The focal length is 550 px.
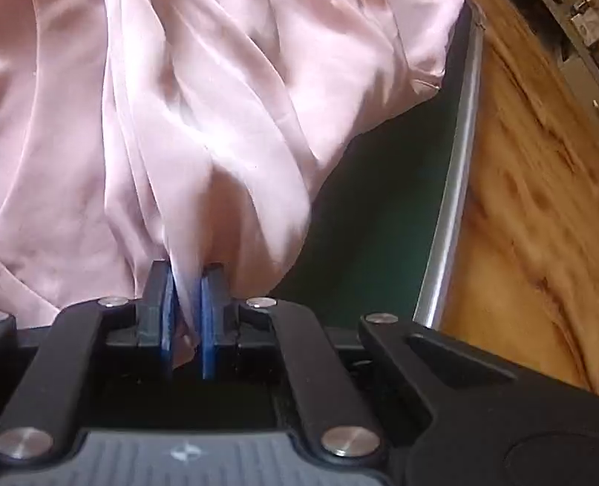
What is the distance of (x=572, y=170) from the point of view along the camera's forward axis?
65.0cm

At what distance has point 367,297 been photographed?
0.267m

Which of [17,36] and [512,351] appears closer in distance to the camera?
[17,36]

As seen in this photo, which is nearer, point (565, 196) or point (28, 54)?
point (28, 54)

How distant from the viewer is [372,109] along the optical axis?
0.909 ft

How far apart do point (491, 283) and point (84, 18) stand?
0.317 m

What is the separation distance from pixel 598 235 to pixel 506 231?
30.4cm

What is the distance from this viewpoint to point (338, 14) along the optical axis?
0.946 ft

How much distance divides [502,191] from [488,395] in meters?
0.417

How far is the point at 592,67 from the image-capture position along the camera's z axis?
183.6cm

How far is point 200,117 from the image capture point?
0.169 meters

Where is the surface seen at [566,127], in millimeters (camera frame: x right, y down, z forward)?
(385, -145, 715)

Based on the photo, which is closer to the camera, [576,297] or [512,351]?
[512,351]

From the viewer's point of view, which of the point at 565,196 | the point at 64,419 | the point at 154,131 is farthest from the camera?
the point at 565,196

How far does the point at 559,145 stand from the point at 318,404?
0.676 meters

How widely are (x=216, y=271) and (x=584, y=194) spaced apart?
0.657m

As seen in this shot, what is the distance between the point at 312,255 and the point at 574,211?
471mm

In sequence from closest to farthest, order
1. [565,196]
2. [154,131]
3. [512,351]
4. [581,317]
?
[154,131]
[512,351]
[581,317]
[565,196]

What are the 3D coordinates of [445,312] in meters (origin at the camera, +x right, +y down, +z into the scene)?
(0.089, 0.043, 0.329)

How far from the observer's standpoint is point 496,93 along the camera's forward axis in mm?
544

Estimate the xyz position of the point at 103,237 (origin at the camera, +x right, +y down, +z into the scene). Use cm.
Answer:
(-5.6, -0.1, 15.4)

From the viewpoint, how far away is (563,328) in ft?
1.506

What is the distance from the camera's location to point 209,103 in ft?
0.573
